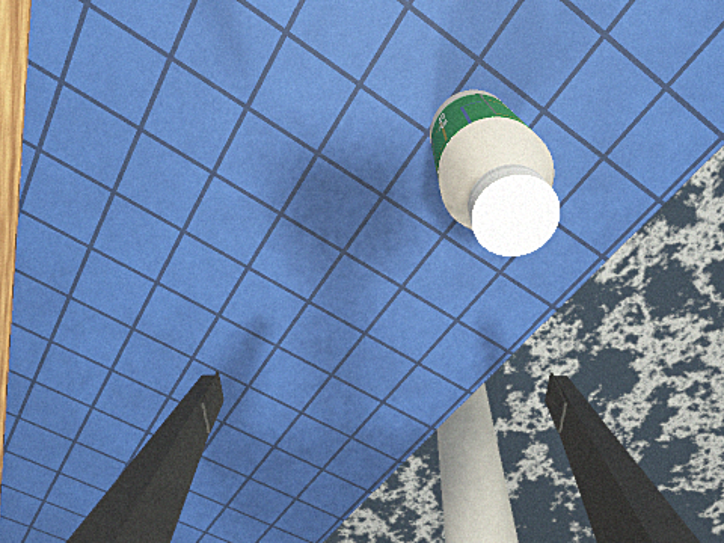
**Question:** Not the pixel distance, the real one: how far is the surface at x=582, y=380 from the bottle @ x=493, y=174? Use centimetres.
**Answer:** roughly 114.3cm

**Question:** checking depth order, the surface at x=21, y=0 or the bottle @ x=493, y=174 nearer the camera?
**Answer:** the bottle @ x=493, y=174

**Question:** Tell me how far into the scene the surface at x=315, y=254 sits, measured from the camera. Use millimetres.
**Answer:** roughly 327mm

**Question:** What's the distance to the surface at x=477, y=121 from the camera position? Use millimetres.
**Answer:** roughly 203mm

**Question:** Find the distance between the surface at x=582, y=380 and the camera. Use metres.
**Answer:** roughly 1.158m

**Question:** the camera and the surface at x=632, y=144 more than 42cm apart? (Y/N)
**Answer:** N

